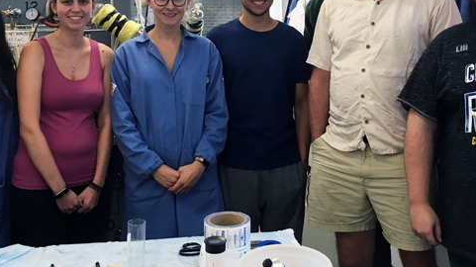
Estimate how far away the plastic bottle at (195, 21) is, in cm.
241.0
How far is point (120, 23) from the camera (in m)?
2.438
